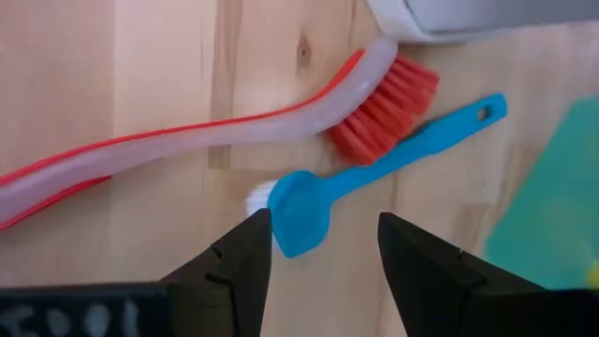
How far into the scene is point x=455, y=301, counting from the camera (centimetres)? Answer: Somewhere near 6.3 cm.
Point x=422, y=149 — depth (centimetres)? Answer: 19.3 cm or so.
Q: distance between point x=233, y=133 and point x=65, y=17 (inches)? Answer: 3.4 in or so.
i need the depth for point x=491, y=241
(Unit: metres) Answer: The camera is 0.241 m from point x=491, y=241.
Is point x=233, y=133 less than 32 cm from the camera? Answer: yes
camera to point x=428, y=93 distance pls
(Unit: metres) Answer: That's 0.161 m.
